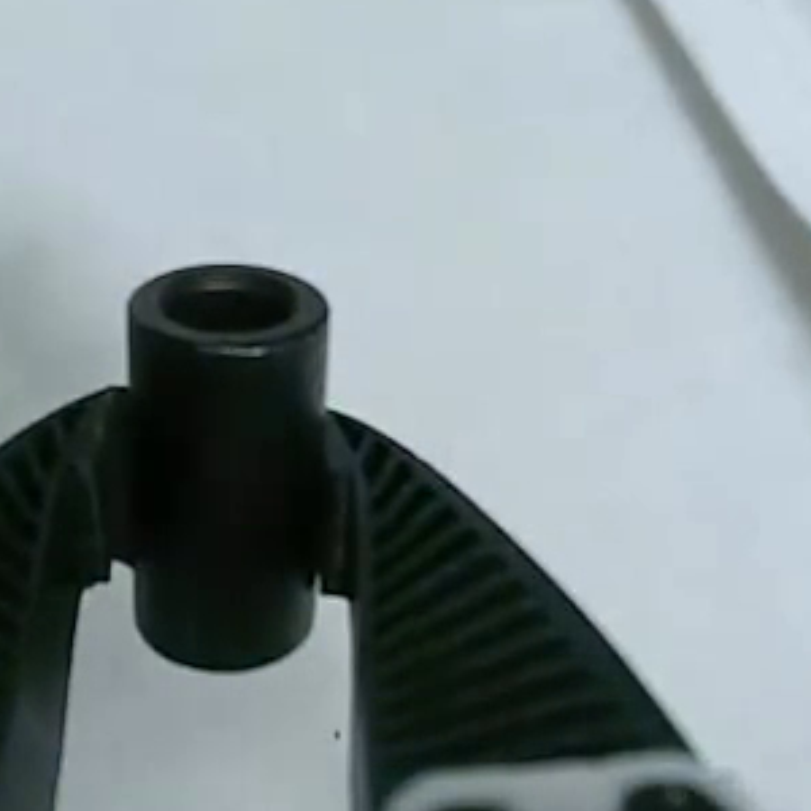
length estimate for the black sleeve at 228,431 = 0.043 m
estimated width of the black sleeve at 228,431 = 0.022 m
